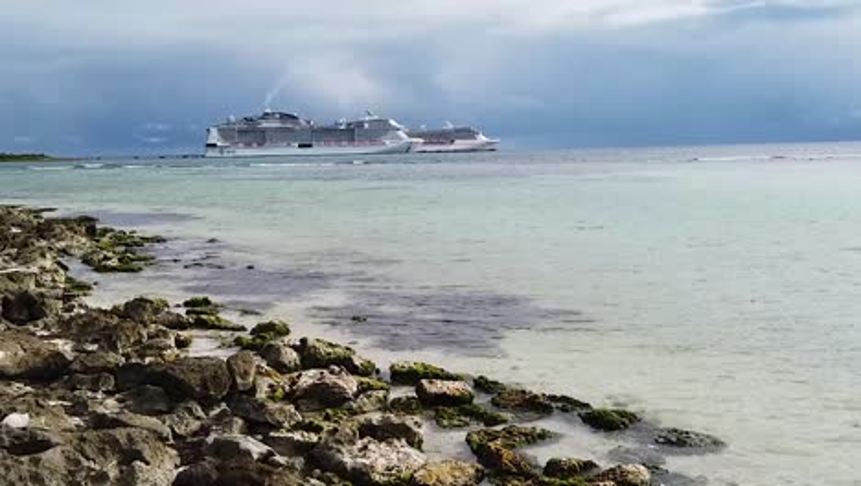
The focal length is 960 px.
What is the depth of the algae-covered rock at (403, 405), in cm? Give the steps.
Endpoints: (389, 404), (421, 405)
Actual size: about 32.4 cm
Size in pixels = sqrt((421 - 389)^2 + (405 - 404)^2) = 32 px
Distance from the camera = focal length * actual size / size in pixels = 960 * 32.4 / 32 = 972.0 cm
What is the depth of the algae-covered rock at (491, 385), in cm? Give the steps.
Endpoints: (472, 378), (504, 390)
Actual size: about 36.4 cm
Size in pixels = sqrt((504 - 472)^2 + (390 - 378)^2) = 34 px
Distance from the camera = focal length * actual size / size in pixels = 960 * 36.4 / 34 = 1027.8 cm
